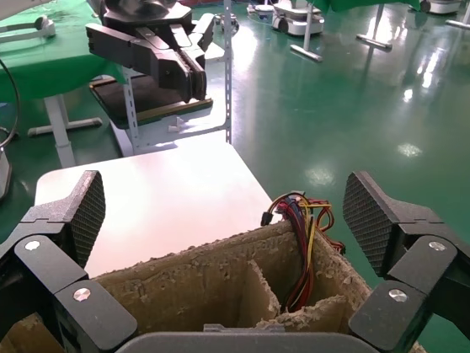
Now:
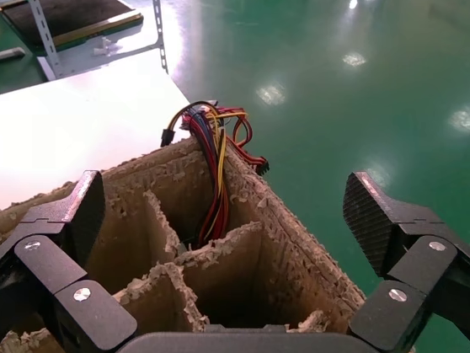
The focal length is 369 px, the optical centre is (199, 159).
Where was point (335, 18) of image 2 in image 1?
[390, 110]
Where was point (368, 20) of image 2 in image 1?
[424, 113]
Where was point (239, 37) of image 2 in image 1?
[296, 122]
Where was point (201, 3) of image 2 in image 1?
[261, 89]
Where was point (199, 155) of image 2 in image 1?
[291, 235]
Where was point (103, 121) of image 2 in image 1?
[184, 194]
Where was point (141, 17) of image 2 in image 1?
[211, 101]
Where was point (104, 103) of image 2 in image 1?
[185, 177]
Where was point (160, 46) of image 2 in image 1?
[227, 128]
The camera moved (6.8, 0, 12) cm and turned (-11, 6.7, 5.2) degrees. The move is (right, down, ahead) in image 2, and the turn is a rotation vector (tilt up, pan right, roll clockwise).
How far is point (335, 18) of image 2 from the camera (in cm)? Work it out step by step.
In image 1: (390, 110)
Lens distortion: small
Without the rotation = (390, 110) rotated by (11, -6.7, -5.2) degrees = (338, 24)
Disparity in y = 24 - 18 = 6 px, too small to triangulate
Depth by eye ≈ 253.4 cm
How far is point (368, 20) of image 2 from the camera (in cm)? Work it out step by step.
In image 1: (424, 113)
Lens distortion: small
Without the rotation = (424, 113) rotated by (11, -6.7, -5.2) degrees = (369, 25)
Disparity in y = 25 - 20 = 5 px, too small to triangulate
Depth by eye ≈ 251.3 cm
